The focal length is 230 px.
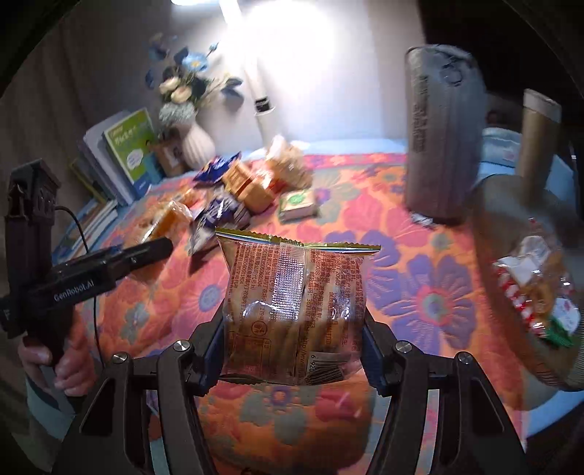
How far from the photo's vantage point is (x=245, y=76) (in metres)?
0.42

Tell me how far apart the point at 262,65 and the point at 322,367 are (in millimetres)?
572

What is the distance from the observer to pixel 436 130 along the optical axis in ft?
0.56

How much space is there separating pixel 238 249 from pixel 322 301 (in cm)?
4.4

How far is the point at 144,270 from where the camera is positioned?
156mm

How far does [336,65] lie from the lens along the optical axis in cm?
37.1

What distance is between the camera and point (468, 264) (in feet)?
0.60

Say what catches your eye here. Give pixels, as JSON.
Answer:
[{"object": "woven basket", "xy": [561, 370]}, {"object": "clear biscuit packet", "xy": [296, 307]}]

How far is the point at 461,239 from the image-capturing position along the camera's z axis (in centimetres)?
20.6

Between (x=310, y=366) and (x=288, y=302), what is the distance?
0.03 m

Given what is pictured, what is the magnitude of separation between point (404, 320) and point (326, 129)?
1.562ft

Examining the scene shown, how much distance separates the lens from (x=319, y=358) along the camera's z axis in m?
0.08

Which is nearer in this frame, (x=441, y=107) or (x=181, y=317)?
(x=441, y=107)

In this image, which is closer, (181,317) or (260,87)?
(181,317)

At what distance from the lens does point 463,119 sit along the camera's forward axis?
144mm

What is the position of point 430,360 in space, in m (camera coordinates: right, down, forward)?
(0.054, 0.044, 0.064)

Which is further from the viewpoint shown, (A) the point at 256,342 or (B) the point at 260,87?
(B) the point at 260,87

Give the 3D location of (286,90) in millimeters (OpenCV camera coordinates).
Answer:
(-8, -364, 442)
